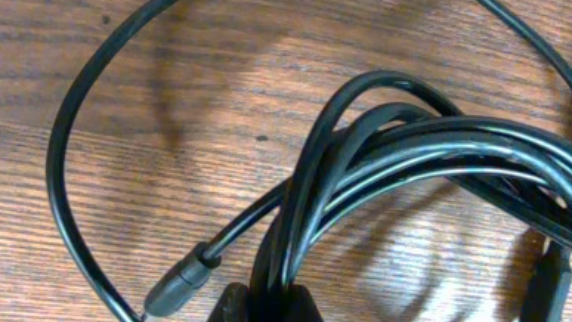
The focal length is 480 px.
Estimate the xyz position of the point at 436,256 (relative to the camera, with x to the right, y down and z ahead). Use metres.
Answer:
(0.047, 0.030, 0.153)

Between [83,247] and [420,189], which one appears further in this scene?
[420,189]

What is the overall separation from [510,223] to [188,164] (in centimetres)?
10.6

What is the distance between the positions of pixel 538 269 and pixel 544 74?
0.210 feet

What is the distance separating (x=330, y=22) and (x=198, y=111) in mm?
44

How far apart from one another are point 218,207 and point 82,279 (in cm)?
4.0

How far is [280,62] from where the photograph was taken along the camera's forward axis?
0.428 ft

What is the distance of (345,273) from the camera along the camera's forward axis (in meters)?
0.146

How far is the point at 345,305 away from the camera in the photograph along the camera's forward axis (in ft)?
0.484

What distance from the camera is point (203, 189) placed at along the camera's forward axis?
131 mm

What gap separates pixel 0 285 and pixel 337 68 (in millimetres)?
106

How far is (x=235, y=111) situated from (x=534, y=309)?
0.383 feet

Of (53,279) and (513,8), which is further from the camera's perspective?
(513,8)

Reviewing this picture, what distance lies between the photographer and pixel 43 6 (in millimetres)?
113

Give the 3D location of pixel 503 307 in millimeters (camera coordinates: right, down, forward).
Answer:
(73, 49, 163)

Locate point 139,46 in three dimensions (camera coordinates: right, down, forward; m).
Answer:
(-0.037, -0.029, 0.121)

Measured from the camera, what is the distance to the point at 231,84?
5.04 inches

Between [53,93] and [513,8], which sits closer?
[53,93]

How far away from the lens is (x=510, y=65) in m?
0.149

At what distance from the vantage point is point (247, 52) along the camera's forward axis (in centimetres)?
12.8

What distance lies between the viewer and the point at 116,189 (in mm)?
125
